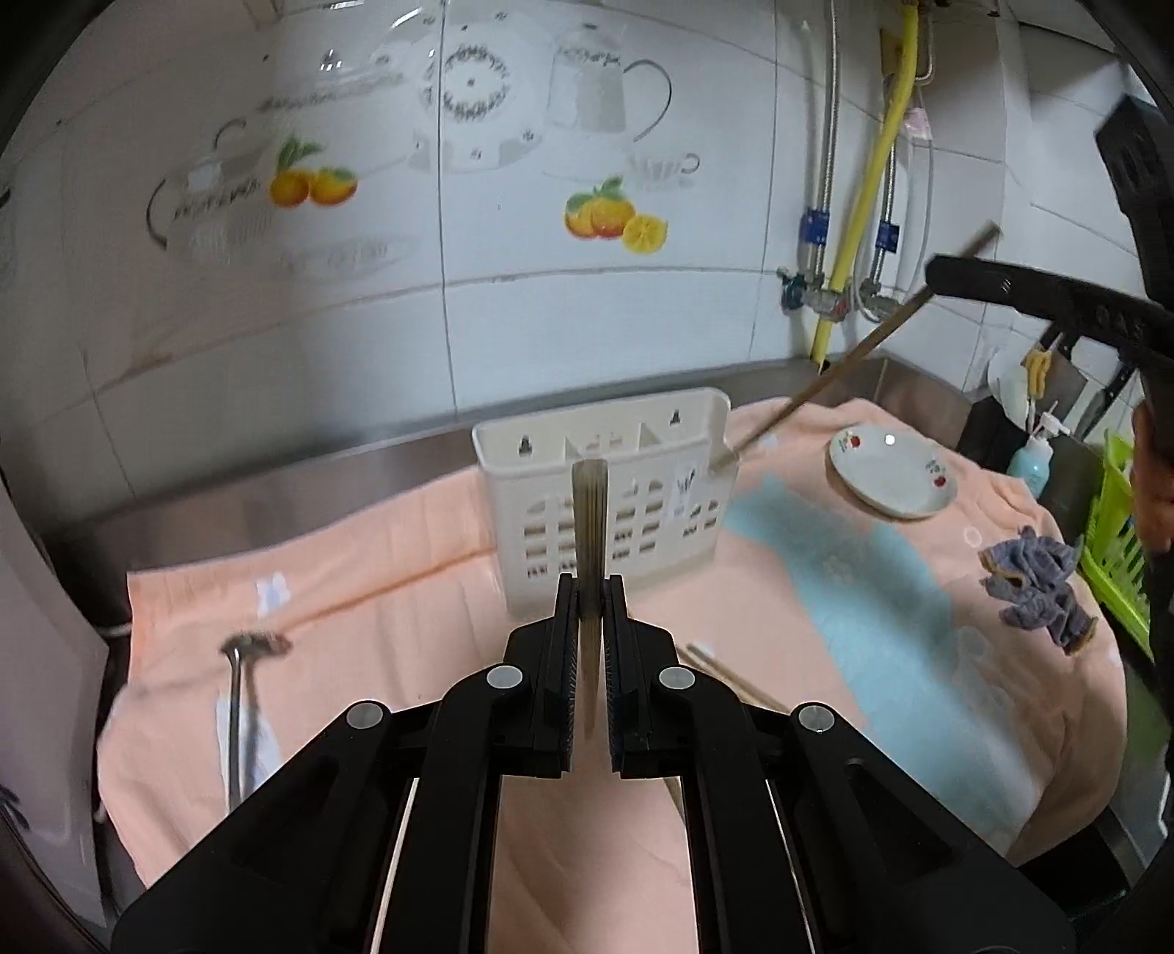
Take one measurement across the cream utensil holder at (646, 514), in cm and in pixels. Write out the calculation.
Real span ~ 14.7 cm
Edge pixels: (598, 402), (631, 590)
Span in the image = sqrt((631 - 598)**2 + (590 - 402)**2) = 191 px
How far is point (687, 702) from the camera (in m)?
0.069
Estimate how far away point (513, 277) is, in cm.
32.9
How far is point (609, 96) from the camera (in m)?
0.269
